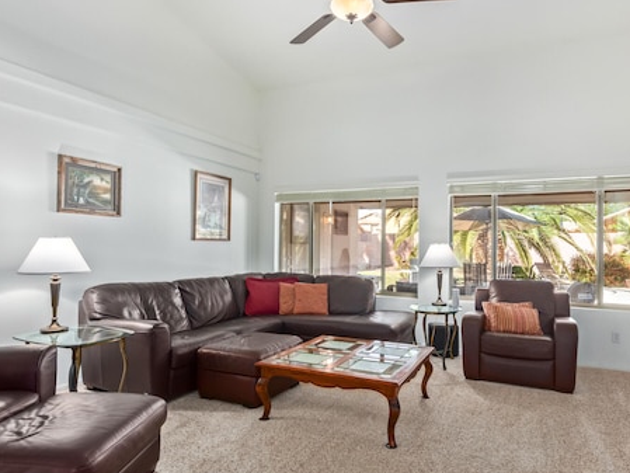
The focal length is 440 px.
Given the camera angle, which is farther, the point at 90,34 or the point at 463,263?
the point at 463,263

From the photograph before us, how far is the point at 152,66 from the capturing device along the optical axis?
4701 mm

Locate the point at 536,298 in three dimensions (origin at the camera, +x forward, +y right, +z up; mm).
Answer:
(4302, 2173, -608)

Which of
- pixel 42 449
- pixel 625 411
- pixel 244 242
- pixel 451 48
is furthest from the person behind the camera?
pixel 244 242

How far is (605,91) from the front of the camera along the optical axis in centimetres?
461

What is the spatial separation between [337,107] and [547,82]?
8.16 feet

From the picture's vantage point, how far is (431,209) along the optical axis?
541 cm

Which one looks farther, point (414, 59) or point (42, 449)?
point (414, 59)

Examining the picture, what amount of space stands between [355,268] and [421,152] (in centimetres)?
174

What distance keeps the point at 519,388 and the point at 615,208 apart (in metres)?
2.28

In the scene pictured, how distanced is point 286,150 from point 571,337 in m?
4.19

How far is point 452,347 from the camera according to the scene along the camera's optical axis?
16.0 feet

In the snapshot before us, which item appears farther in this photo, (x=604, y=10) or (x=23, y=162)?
(x=604, y=10)

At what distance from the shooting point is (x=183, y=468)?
2.39m

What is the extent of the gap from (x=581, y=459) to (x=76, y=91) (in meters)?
4.61

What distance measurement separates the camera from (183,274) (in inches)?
202

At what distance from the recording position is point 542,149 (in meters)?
4.87

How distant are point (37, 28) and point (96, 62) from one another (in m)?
0.53

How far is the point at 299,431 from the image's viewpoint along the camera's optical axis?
2.89 m

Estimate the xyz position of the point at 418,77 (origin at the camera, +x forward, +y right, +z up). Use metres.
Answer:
(5.50, 1.27, 1.93)

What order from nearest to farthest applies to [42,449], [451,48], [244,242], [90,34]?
[42,449] → [90,34] → [451,48] → [244,242]

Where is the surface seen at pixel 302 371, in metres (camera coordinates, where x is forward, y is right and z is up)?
(2.94, -0.08, -0.90)

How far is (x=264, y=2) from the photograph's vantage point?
458 centimetres
